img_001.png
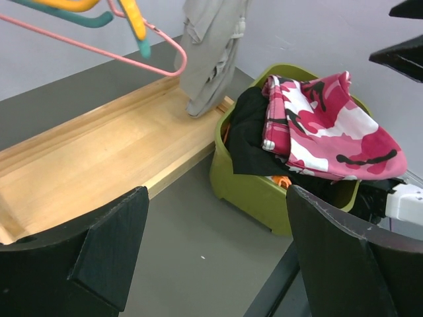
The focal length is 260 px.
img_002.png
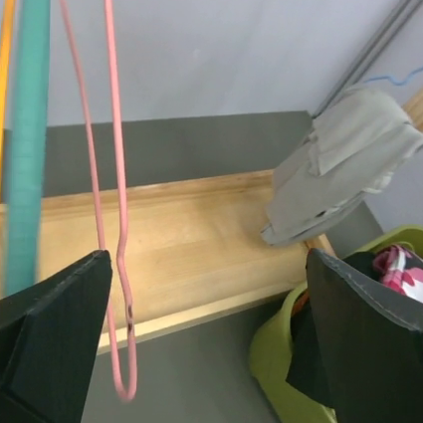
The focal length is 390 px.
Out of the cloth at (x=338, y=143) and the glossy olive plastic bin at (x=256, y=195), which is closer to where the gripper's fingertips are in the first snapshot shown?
The glossy olive plastic bin
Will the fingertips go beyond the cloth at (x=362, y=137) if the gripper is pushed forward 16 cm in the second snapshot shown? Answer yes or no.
No
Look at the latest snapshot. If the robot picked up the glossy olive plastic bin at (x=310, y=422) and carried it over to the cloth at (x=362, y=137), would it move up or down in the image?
Up
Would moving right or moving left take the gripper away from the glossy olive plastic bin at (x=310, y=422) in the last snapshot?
Left
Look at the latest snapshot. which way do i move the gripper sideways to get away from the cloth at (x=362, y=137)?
Left
